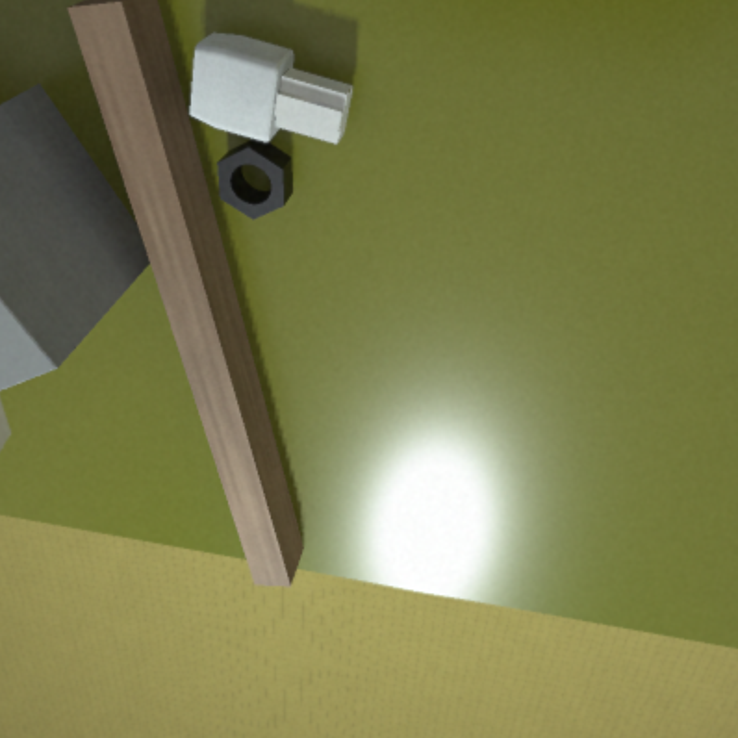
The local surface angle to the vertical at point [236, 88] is 90 deg.
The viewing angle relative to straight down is 37 deg.
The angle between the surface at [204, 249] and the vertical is 0 deg.
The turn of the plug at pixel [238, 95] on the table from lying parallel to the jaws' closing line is 12 deg.
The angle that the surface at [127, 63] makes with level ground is 1 deg.
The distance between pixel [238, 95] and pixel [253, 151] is 1.6 cm.
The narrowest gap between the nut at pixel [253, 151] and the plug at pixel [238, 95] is 0.4 cm.
